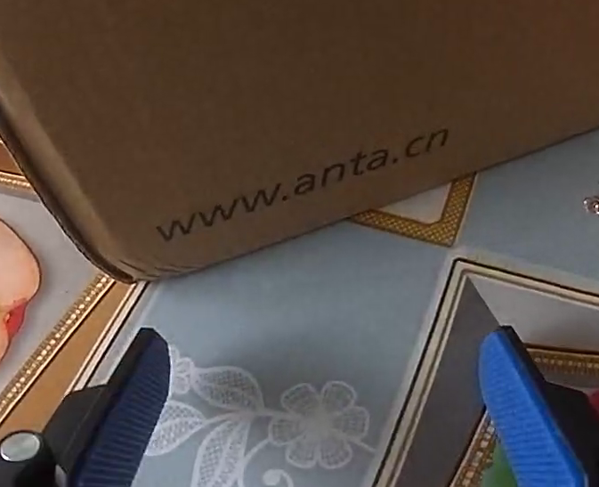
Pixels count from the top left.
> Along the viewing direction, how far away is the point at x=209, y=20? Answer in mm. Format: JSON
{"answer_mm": 85}
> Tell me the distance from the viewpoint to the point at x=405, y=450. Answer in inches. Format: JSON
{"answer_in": 4.4}
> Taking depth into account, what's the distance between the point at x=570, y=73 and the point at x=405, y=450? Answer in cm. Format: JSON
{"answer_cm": 10.4}
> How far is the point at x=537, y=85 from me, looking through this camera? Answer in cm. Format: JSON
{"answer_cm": 12.8}
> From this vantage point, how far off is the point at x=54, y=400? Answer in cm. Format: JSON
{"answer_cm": 12.6}
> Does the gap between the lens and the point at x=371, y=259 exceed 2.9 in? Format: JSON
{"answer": true}
